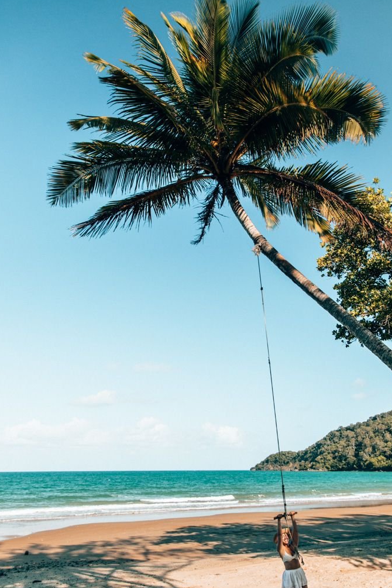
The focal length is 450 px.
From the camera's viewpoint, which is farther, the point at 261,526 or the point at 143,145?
the point at 261,526

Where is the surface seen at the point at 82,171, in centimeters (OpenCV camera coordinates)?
(-211, -228, 867)

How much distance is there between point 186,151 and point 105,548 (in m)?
10.9

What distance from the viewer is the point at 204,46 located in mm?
8088

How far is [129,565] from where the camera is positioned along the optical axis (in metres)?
9.92

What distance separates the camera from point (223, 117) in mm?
8375

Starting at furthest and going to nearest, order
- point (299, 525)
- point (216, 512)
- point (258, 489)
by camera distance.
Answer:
1. point (258, 489)
2. point (216, 512)
3. point (299, 525)

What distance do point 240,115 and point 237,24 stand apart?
1.59 meters

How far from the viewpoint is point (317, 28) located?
8.11m

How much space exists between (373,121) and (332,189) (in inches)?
52.4

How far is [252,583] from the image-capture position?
735 centimetres

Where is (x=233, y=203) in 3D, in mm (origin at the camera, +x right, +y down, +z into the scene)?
(713, -1696, 8567)

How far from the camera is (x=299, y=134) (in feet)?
27.2

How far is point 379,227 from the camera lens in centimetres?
802

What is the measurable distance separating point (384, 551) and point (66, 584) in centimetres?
640

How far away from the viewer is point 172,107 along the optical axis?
8173 millimetres

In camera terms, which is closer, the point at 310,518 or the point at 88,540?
the point at 88,540

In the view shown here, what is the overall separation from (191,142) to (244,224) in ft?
5.71

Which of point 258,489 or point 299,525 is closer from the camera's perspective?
point 299,525

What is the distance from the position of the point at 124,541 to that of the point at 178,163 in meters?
11.4

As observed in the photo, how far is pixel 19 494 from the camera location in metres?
40.7

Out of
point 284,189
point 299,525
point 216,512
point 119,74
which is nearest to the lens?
point 119,74

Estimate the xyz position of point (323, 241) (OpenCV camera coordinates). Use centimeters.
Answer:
(297, -120, 1049)
